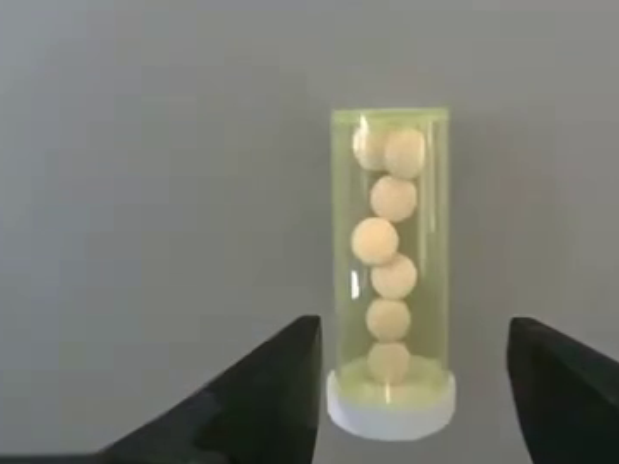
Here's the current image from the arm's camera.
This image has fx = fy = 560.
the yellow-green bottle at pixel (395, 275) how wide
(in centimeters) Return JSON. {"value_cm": 2.4}
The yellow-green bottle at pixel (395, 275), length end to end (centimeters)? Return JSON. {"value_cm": 6.3}
